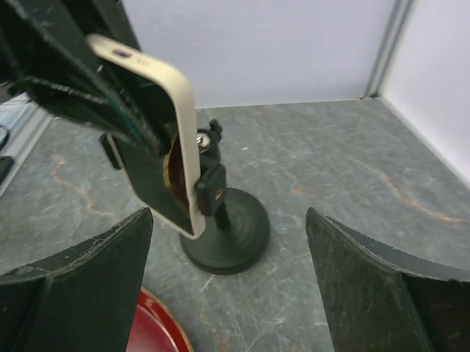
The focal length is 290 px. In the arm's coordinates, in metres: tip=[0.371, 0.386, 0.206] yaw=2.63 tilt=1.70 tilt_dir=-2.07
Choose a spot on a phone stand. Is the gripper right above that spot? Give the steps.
Phone stand: at (232, 242)
Where the gripper would land: (222, 343)
Gap right in the picture ≈ 0.009 m
Gap up in the picture ≈ 0.103 m
Picture right, in the arm's axes = (cos(yaw), sin(yaw)) = (cos(2.63), sin(2.63)) = (-0.872, 0.490)
Picture up, in the arm's axes = (-sin(yaw), cos(yaw)) = (-0.490, -0.872)
Move = gap right · picture right + gap up · picture up = 0.009 · (-0.872, 0.490) + 0.103 · (-0.490, -0.872) = (-0.058, -0.085) m
New position = tip + move = (0.371, 0.386) + (-0.058, -0.085) = (0.313, 0.301) m
Length of the move = √((-0.058)² + (-0.085)²) = 0.103 m
Lined up (within 0.02 m)? 0.103 ≥ 0.02, so no
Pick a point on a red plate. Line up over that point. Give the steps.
Red plate: at (156, 331)
Where the gripper would land: (222, 343)
Gap right in the picture ≈ -0.065 m
Gap up in the picture ≈ 0.007 m
Picture right, in the arm's axes = (cos(yaw), sin(yaw)) = (cos(2.63), sin(2.63)) = (-0.872, 0.490)
Picture up, in the arm's axes = (-sin(yaw), cos(yaw)) = (-0.490, -0.872)
Move = gap right · picture right + gap up · picture up = -0.065 · (-0.872, 0.490) + 0.007 · (-0.490, -0.872) = (0.053, -0.038) m
New position = tip + move = (0.371, 0.386) + (0.053, -0.038) = (0.424, 0.348) m
Length of the move = √(0.053² + (-0.038)²) = 0.065 m
Lined up already (within 0.02 m)? 0.065 ≥ 0.02, so no
